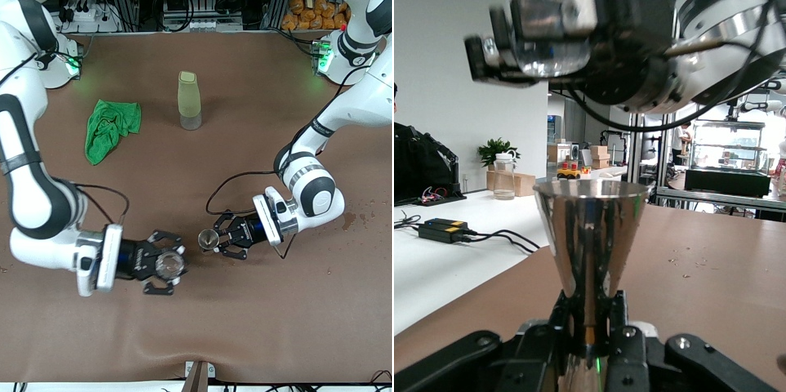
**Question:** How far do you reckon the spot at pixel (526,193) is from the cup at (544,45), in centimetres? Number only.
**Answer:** 129.3

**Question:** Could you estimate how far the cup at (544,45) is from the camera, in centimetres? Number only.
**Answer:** 23.8

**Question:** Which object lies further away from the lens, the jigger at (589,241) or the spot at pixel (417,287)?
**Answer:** spot at pixel (417,287)

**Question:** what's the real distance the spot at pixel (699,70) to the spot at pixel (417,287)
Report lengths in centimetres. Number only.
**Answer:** 57.0

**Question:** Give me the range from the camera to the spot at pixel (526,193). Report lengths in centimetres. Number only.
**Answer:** 150.1

